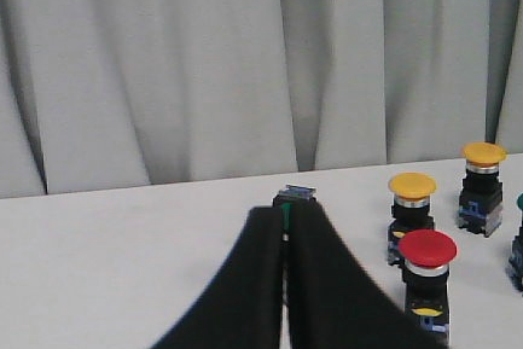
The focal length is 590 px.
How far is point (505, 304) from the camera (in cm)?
44.7
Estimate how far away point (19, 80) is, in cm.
62.6
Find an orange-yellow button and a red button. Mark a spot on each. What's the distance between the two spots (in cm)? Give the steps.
Orange-yellow button: pixel (481, 152), depth ≈ 52.5 cm
Red button: pixel (426, 248), depth ≈ 39.3 cm
Difference in the image plane ≈ 9.2 cm
Depth difference = 52.5 - 39.3 = 13.2 cm
Distance = √(difference in the image plane² + depth difference²) = √(9.2² + 13.2²) = 16.1 cm
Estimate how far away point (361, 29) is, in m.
0.62
